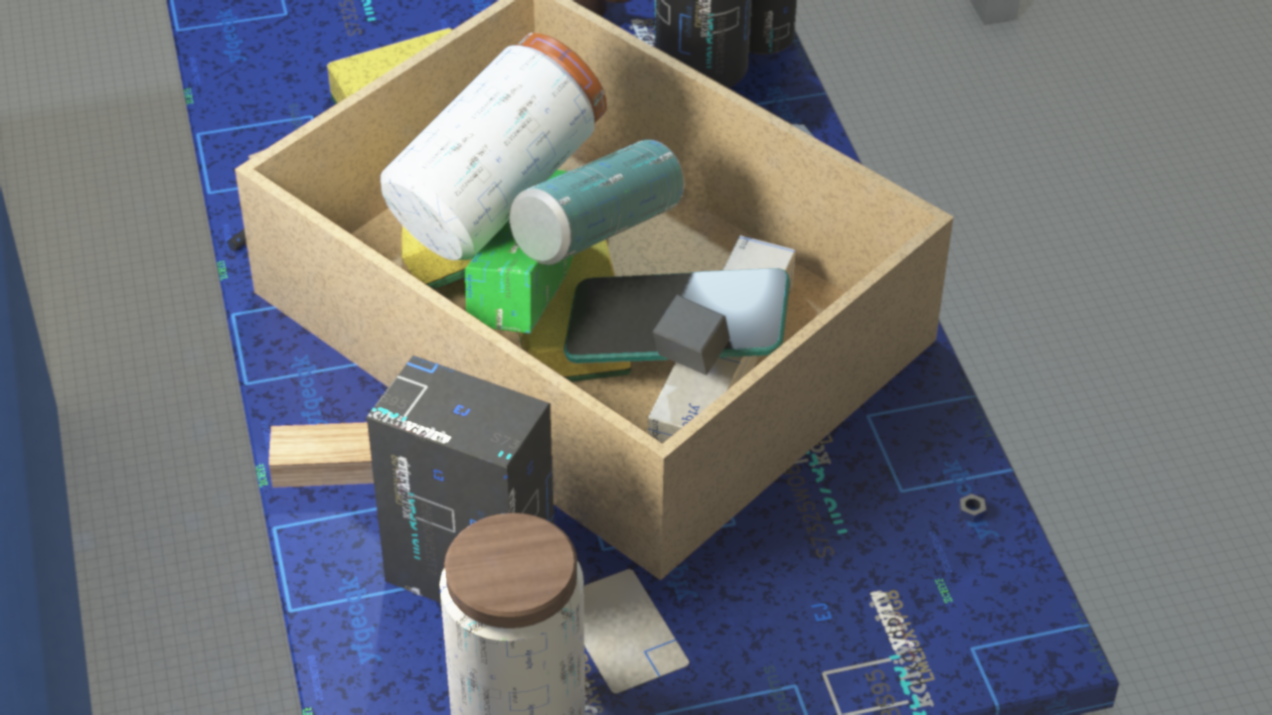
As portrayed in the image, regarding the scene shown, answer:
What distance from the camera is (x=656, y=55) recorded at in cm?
169.2

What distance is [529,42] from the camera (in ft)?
5.211

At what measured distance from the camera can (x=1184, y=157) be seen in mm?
3130

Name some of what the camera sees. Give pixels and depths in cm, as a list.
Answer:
- box (452, 465): 137.8 cm
- can (596, 202): 154.5 cm

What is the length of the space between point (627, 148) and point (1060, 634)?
0.448 m

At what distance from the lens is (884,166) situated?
3.112m

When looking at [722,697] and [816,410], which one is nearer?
[722,697]

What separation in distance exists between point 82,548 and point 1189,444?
4.313 feet

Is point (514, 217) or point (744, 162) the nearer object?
point (514, 217)

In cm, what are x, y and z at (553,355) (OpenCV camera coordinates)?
(-5.8, -0.2, 159.6)

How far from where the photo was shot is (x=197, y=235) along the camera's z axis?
3005 millimetres

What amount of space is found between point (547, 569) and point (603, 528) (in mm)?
206

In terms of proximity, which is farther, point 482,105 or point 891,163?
point 891,163

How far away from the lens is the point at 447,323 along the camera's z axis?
1.510 meters

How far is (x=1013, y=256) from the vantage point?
9.808ft

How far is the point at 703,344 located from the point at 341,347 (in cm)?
28.0

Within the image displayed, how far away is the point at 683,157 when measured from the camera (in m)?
1.734

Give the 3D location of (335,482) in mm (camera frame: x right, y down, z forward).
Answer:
(-204, 85, 1554)
